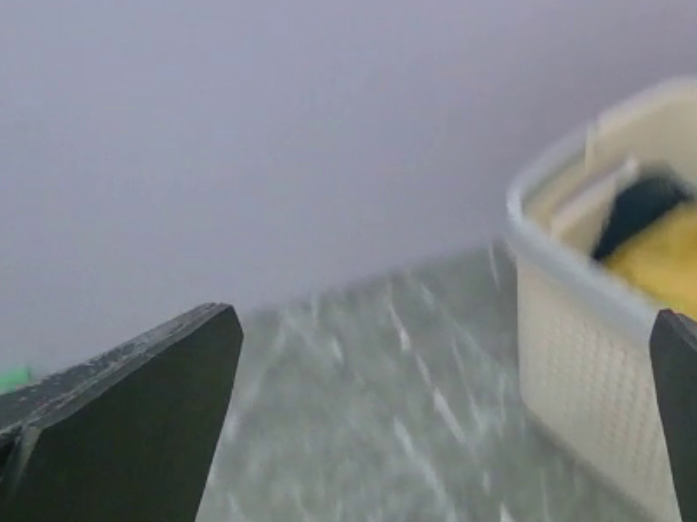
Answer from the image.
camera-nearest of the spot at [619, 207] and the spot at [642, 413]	The spot at [642, 413]
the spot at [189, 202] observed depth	64 cm
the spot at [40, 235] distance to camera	62 cm
